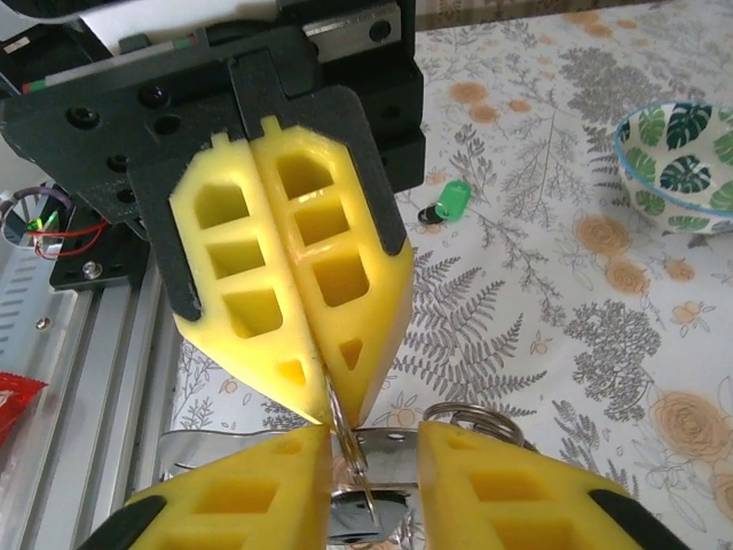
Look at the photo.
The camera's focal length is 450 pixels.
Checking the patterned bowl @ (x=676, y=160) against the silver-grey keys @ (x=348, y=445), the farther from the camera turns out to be the patterned bowl.
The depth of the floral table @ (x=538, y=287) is 32.0 cm.
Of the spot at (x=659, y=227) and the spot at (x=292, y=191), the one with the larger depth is the spot at (x=659, y=227).
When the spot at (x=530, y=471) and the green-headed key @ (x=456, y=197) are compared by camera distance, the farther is the green-headed key @ (x=456, y=197).
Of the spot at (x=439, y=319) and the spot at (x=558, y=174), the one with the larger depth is the spot at (x=558, y=174).
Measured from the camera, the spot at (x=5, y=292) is 34.8 cm away.
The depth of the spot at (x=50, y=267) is 36.1 cm.
